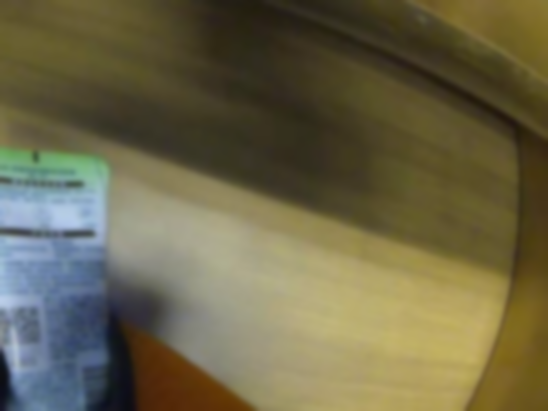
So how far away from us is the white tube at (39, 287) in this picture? 9.4 centimetres.
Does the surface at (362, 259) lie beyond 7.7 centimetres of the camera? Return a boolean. True
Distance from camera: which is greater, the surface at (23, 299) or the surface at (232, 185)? The surface at (232, 185), by depth.
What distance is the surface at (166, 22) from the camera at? Around 18.0 centimetres.
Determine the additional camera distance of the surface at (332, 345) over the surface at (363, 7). That's about 9.0 centimetres.
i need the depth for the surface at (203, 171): It's roughly 16.4 centimetres from the lens.
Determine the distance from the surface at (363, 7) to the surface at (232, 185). Around 10.3 centimetres, point to point.
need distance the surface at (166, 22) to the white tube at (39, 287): I get 14.5 centimetres.
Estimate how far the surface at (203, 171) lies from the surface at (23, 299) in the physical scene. Close to 8.8 centimetres.
